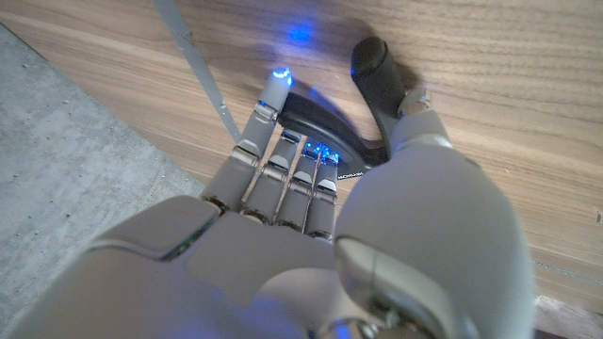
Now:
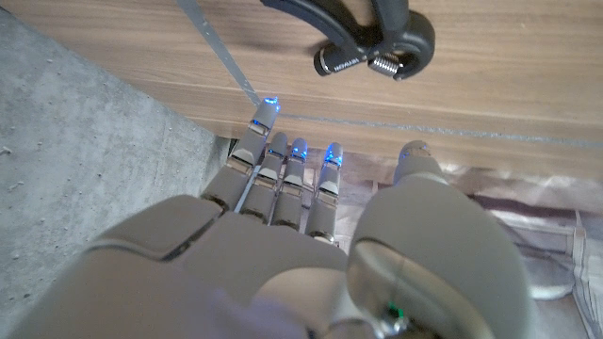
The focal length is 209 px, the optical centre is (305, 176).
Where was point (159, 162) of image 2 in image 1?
[140, 208]
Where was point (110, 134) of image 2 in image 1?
[98, 174]
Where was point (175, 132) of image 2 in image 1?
[167, 180]
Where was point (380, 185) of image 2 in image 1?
hidden
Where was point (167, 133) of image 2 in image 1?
[158, 180]
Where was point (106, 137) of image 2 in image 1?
[92, 177]
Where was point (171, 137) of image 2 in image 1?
[161, 185]
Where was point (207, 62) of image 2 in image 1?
[216, 133]
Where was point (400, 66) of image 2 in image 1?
hidden
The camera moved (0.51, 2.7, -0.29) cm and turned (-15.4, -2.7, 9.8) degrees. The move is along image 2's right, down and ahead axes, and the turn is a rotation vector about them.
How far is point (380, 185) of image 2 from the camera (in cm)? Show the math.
Same point in image 1: hidden, so can't triangulate
Depth by eye ~ 60.1 cm
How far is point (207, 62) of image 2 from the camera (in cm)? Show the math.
Same point in image 1: (216, 133)
Lens distortion: small, but non-square pixels can throw off triangulation
Depth by eye ~ 26.4 cm
